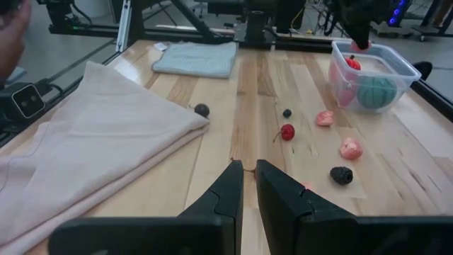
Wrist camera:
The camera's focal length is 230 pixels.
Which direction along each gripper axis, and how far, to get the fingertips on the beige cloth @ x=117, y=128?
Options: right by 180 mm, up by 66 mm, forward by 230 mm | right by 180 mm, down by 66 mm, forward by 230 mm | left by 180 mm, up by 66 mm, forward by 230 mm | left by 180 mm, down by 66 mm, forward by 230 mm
left by 180 mm, down by 66 mm, forward by 230 mm
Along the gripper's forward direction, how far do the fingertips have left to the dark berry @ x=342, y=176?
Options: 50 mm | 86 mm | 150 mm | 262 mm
150 mm
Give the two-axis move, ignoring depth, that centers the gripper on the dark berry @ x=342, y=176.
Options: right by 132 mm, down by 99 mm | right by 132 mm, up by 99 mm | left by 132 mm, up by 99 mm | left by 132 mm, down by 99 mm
right by 132 mm, down by 99 mm
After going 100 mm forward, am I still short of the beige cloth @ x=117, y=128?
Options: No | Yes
Yes
